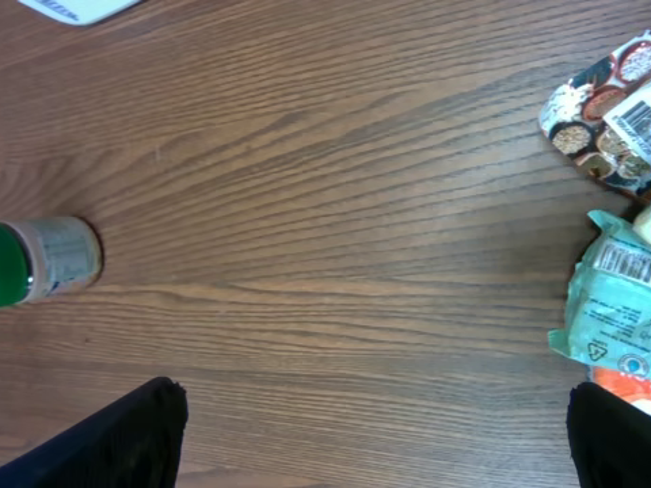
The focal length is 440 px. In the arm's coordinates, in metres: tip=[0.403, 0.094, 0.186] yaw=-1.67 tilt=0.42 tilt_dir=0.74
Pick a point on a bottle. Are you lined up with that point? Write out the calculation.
Bottle: pixel (31, 259)
Spot straight below the gripper: (485, 255)
Offset right in the picture ≈ -0.334 m
Offset up in the picture ≈ -0.016 m
Picture right, in the arm's axes = (cos(yaw), sin(yaw)) = (cos(-1.67), sin(-1.67)) = (-0.099, -0.995)
Picture up, in the arm's axes = (-sin(yaw), cos(yaw)) = (0.995, -0.099)
Move = offset right * picture right + offset up * picture up = -0.334 * (-0.099, -0.995) + (-0.016) * (0.995, -0.099) = (0.017, 0.334) m
Target = tip + move = (0.403, 0.094) + (0.017, 0.334) = (0.420, 0.428) m
Distance to move = sqrt(0.017^2 + 0.334^2) = 0.334 m
Lined up (within 0.02 m)? 0.334 >= 0.02, so no
